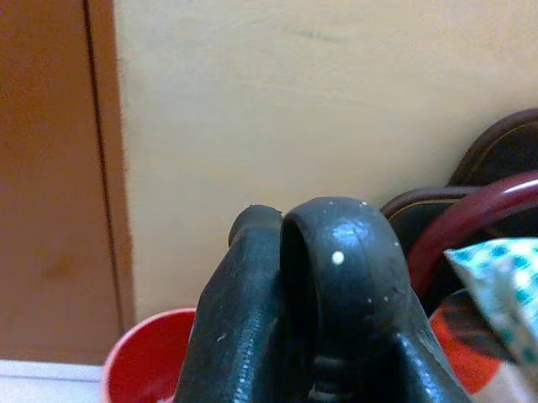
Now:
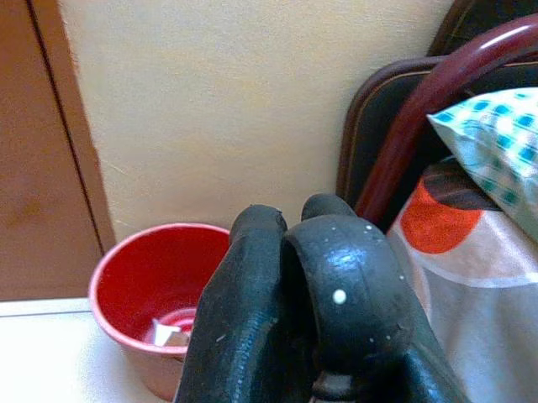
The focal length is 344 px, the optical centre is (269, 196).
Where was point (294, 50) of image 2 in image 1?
[321, 171]
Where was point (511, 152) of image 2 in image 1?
[528, 309]
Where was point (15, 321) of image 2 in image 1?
[27, 386]
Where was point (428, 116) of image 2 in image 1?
[445, 251]
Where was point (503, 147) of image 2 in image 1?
[520, 302]
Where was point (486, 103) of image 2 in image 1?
[503, 251]
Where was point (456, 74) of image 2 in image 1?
[475, 215]
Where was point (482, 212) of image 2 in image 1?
[500, 363]
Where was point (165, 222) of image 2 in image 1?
[184, 306]
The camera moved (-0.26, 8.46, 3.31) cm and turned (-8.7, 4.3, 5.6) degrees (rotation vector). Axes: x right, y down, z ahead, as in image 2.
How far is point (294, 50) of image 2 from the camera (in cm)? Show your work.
Same point in image 1: (321, 171)
Lens distortion: small
With the camera's turn undone = (321, 171) rotated by (8.7, -4.3, -5.6) degrees = (290, 114)
Disparity in y = 114 - 50 = 64 px
Pixels from centre = 114 - 196 = -82 px
Depth = (focal length * move down - pixels from centre * move ahead) / disparity = (344 * 8.46 - (-82) * 3.31) / 64 = (2910.24 - (-271.42)) / 64 = 3181.66 / 64 = 49.7 cm
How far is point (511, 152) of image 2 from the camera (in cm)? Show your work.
Same point in image 1: (528, 309)
Lens distortion: small
With the camera's turn undone = (528, 309) rotated by (8.7, -4.3, -5.6) degrees = (489, 227)
Disparity in y = 227 - 152 = 75 px
Pixels from centre = 227 - 196 = 31 px
Depth = (focal length * move down - pixels from centre * move ahead) / disparity = (344 * 8.46 - 31 * 3.31) / 75 = (2910.24 - 102.61) / 75 = 2807.63 / 75 = 37.4 cm
